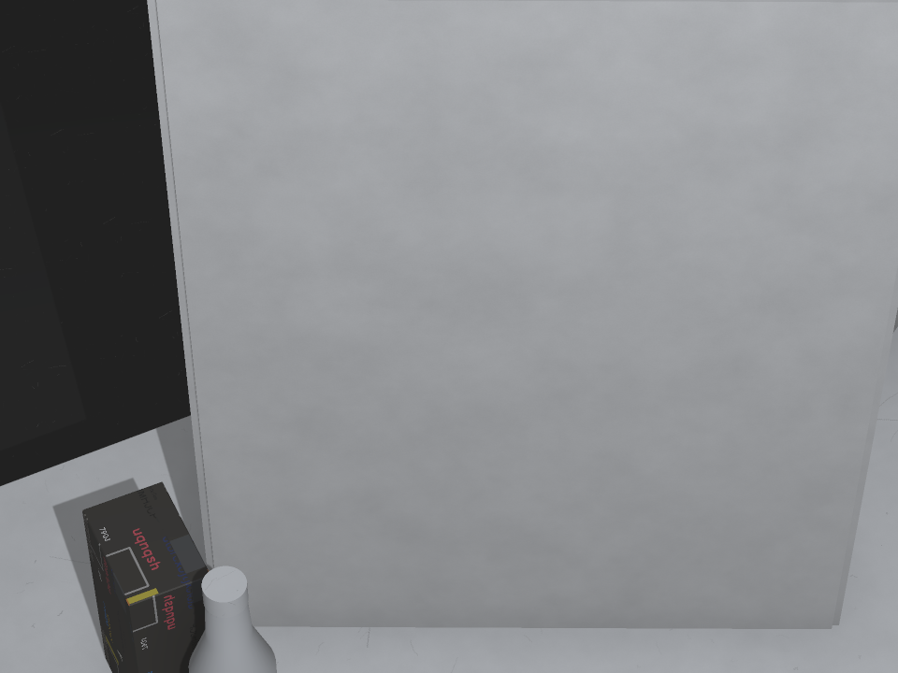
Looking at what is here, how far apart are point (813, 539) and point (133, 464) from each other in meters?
0.55

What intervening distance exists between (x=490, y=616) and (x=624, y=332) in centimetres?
33.0

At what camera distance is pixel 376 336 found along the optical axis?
180.2cm

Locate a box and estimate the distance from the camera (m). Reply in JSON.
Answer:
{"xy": [145, 582], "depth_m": 1.849}

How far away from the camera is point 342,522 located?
6.401ft

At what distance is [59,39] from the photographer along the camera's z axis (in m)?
3.51

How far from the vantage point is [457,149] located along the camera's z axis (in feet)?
5.49

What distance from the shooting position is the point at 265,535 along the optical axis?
1962 mm

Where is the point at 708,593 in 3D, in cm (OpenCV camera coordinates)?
(19.3, 19.1, 201.2)

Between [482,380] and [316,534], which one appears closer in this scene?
[482,380]

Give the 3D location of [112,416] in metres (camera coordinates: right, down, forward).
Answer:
(-0.383, 0.091, 3.082)

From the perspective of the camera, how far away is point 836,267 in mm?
1751

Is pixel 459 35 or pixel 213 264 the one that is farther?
pixel 213 264

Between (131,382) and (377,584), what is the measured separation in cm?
116.1

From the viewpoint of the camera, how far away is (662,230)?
1726 millimetres

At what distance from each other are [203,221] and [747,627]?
57.9 cm

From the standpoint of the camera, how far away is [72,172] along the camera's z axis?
3.35 meters

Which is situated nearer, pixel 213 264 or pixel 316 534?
pixel 213 264
